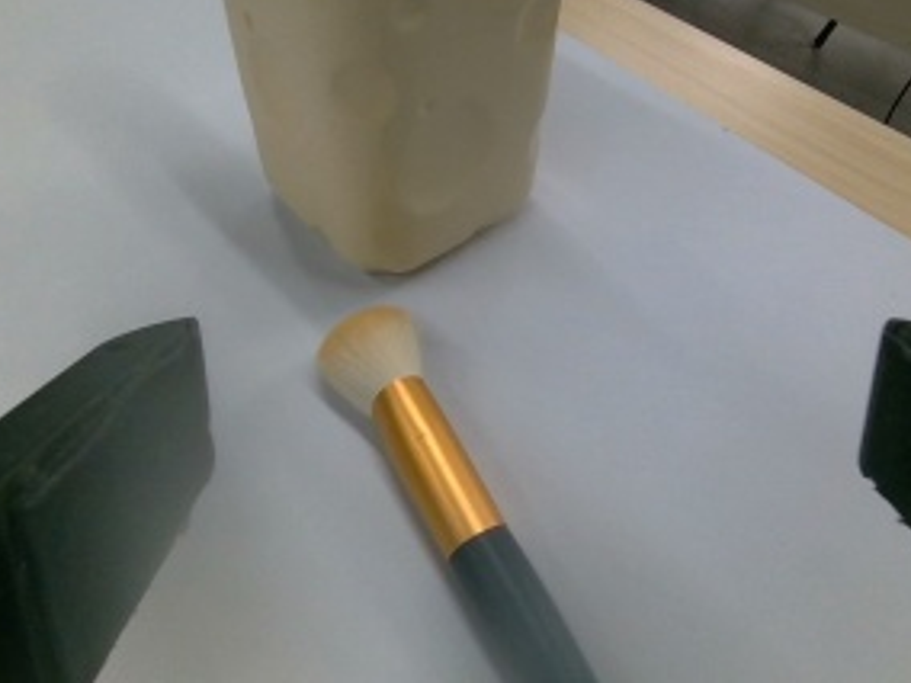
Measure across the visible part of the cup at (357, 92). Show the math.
Actual size ≈ 9.5 cm
Opposite edges: (245, 92), (546, 92)
Apparent size = 546 - 245 = 301 px
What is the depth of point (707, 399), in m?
0.211
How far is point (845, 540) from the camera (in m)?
0.183
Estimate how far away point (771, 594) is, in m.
0.173
